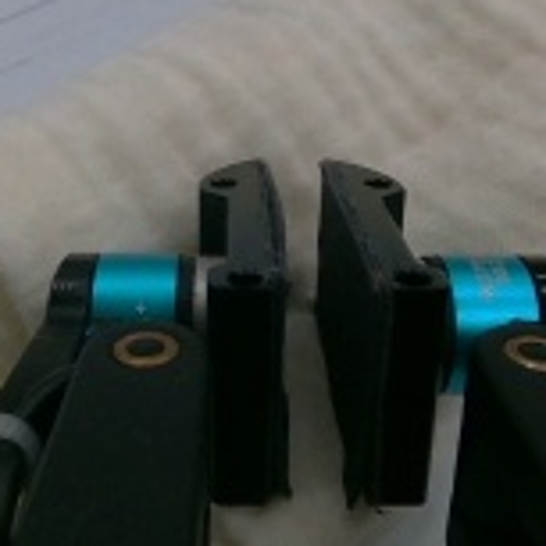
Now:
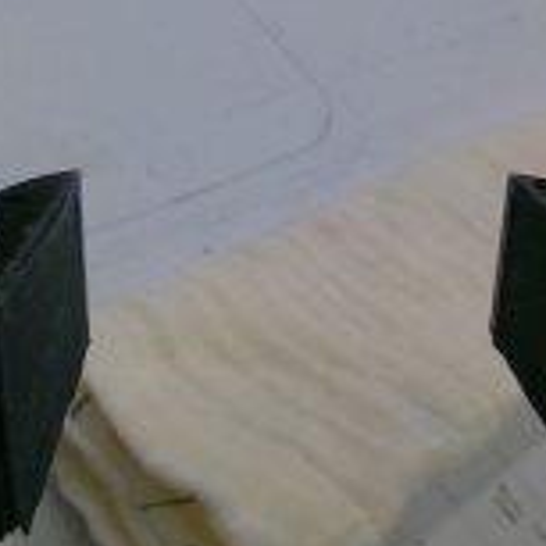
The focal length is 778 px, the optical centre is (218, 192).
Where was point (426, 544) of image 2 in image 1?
out of view
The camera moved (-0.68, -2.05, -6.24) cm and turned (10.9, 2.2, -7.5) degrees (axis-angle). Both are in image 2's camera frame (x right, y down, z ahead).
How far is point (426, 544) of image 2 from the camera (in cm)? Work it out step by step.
Match in image 1: out of view, so can't triangulate
Depth ≈ 17.2 cm
